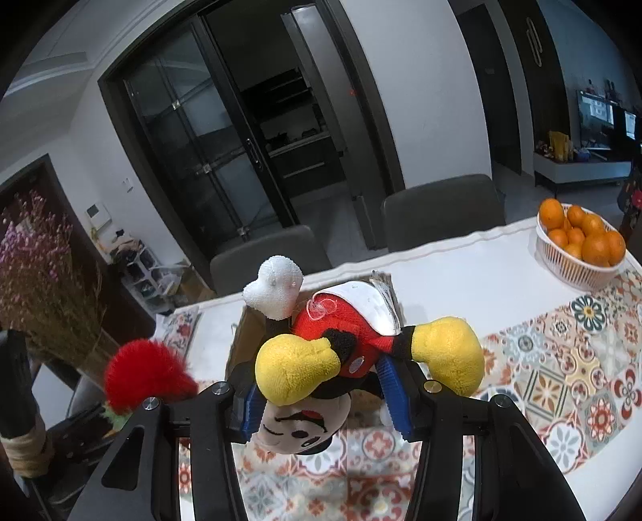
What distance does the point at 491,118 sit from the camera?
1934 mm

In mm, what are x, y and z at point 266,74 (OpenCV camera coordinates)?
(-774, -2662, 2393)

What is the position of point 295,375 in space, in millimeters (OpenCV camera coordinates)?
(-10, 34, 80)

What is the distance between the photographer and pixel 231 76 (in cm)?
99.4

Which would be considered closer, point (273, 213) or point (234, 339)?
point (234, 339)

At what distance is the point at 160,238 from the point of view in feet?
5.101

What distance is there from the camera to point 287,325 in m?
0.105

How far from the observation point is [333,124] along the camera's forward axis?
1307 mm

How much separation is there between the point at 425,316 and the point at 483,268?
0.606ft

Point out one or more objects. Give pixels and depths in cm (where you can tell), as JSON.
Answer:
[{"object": "white slatted basket", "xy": [574, 265]}, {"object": "plush mouse doll", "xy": [345, 341], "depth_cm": 9.2}]

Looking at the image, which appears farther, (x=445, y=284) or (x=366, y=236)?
(x=366, y=236)

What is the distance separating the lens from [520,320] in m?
0.340

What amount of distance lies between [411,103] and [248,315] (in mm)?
1266

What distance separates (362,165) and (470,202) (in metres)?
1.025

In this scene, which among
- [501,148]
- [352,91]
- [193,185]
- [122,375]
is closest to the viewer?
[122,375]

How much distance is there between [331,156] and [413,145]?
207.4 centimetres

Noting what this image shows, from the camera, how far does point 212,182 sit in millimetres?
1416

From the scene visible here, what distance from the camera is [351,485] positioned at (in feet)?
0.831
